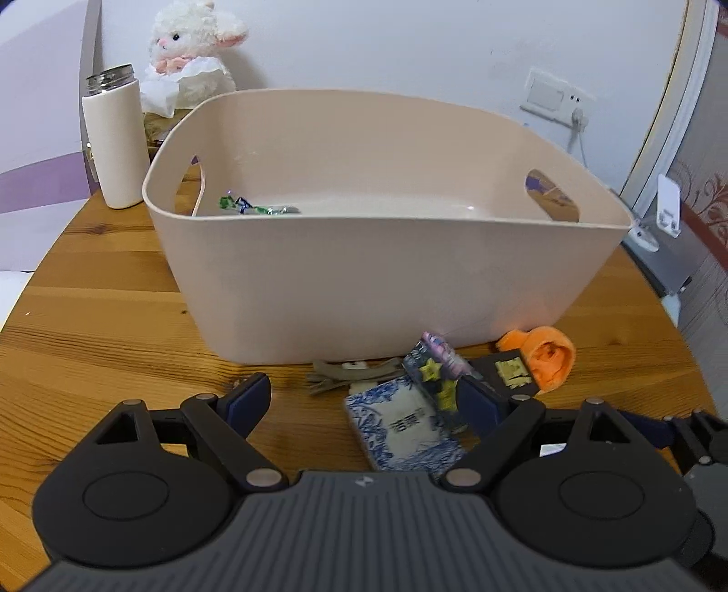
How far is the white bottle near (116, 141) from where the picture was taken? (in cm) 25
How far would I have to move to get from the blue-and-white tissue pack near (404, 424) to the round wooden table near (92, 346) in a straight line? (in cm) 22
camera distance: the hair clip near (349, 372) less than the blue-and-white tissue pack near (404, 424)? nope
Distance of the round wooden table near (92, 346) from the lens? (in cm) 19
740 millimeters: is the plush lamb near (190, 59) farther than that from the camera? nope
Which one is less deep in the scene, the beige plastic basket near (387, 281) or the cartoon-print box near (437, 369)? beige plastic basket
